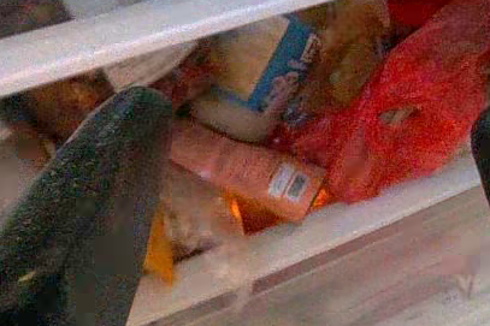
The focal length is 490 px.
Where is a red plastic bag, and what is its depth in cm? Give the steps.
Location: (408, 101)
Edges: (383, 63), (455, 150)
Apparent size = sqrt((455 - 383)^2 + (150 - 63)^2) = 113 px
Physical size: about 8.6 cm
Distance = focal length * physical size / apparent size = 490 * 8.6 / 113 = 37.3 cm
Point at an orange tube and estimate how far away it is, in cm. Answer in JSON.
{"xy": [246, 167], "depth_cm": 36.3}
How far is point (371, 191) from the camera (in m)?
0.386
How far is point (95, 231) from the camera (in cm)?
6.4
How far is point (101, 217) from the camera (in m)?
0.066
